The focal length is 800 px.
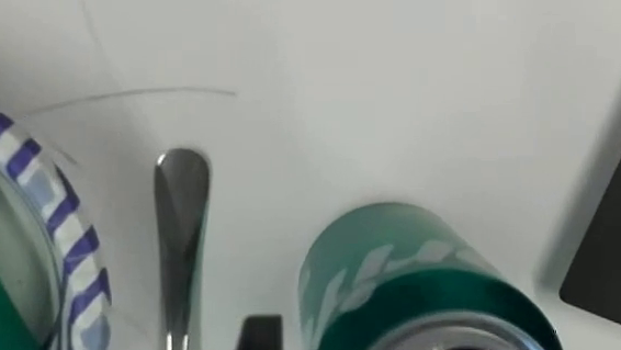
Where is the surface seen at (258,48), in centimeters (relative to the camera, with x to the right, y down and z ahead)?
(-1.8, -4.3, 28.6)

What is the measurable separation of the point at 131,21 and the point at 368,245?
11.5 cm

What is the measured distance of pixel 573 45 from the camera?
29.0 cm

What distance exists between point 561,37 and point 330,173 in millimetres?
95

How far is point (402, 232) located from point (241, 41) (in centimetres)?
9.2

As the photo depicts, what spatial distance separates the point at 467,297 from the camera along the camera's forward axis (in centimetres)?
18.1

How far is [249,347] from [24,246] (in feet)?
0.564

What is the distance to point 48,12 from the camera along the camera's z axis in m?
0.281

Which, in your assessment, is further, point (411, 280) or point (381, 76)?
point (381, 76)

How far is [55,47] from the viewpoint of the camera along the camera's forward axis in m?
0.283

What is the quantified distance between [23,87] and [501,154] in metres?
0.170

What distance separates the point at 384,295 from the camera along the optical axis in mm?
188

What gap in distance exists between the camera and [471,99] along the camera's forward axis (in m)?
0.291

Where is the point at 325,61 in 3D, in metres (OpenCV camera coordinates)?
(0.005, -0.039, 0.287)

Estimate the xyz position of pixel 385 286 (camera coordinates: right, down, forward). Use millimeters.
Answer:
(18, 27, 192)

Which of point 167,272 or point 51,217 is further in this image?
point 167,272

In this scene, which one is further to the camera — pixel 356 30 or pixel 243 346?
pixel 356 30

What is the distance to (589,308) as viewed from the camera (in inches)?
11.84

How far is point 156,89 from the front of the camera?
0.938 ft

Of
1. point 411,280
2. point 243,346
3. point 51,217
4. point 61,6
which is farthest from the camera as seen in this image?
point 61,6

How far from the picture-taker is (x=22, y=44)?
282mm

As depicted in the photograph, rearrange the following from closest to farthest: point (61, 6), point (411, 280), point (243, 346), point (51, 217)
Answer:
1. point (243, 346)
2. point (411, 280)
3. point (51, 217)
4. point (61, 6)

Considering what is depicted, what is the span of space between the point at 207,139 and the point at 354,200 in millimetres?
57
